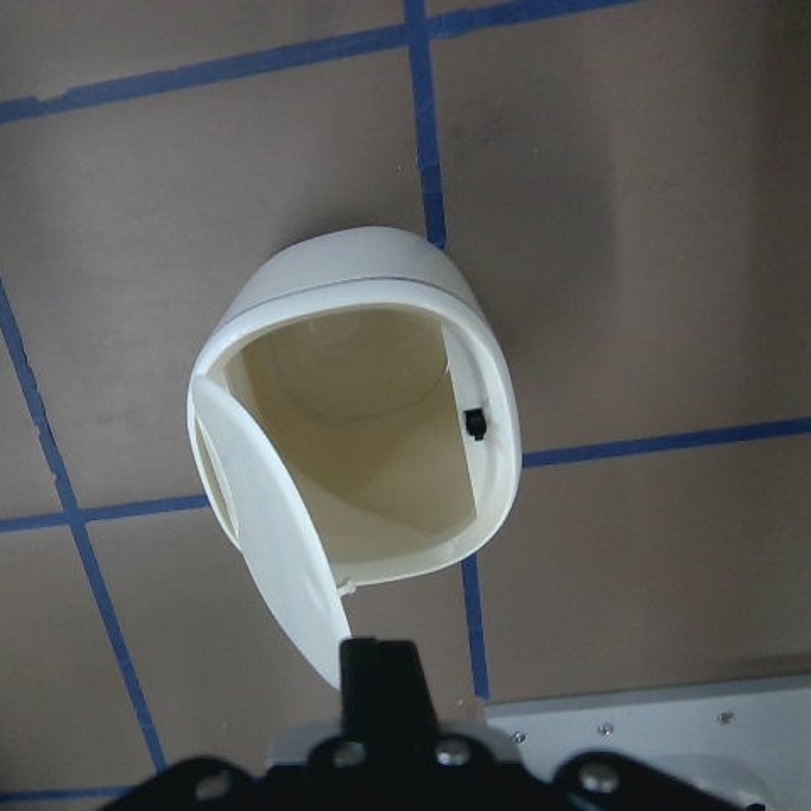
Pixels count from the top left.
Estimate how far the lid sits to the left or right of the gripper tips. Left 25 millimetres.
how far forward must the claw go to be level with the lid 87 millimetres.
State the up/down offset of the lid from the gripper's pointing line in the end effector's frame. Up 7 millimetres.
